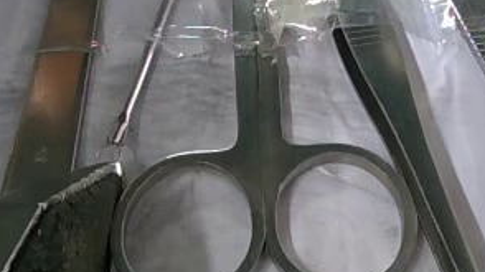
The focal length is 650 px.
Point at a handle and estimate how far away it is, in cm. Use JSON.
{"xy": [188, 162], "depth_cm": 10.1}
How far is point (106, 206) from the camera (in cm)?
9.2
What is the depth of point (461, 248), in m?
0.095
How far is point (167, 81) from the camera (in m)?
0.118
